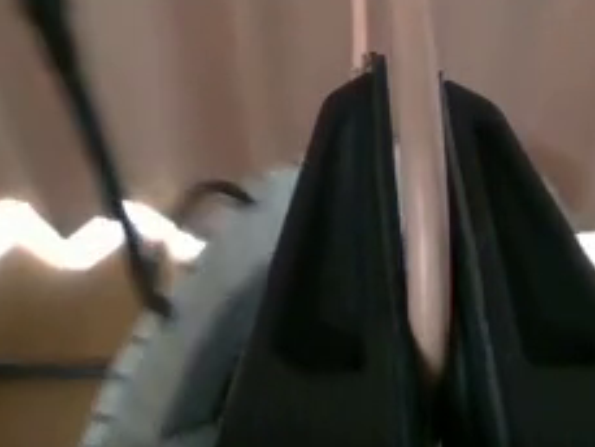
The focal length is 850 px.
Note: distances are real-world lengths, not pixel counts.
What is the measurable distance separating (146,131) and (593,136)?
1.857ft

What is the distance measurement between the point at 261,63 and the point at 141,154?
235mm

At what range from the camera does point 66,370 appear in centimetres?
115.9

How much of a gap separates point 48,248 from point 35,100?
33.1 cm

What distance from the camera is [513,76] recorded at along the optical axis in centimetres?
95.5

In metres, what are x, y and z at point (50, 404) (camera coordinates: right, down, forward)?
(-0.321, 0.234, 1.142)

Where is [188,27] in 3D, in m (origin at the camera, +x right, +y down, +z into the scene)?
(-0.113, -0.205, 0.866)

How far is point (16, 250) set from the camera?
124.4 cm

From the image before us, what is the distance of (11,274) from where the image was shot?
4.055 feet

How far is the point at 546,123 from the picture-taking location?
102.8cm

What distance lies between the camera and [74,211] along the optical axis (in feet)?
3.900

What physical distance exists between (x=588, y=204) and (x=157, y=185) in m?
0.615

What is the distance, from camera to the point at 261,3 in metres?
0.836

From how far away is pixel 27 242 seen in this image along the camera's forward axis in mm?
1240

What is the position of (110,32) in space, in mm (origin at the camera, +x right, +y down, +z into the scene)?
(-194, -200, 870)

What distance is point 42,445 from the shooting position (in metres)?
1.117
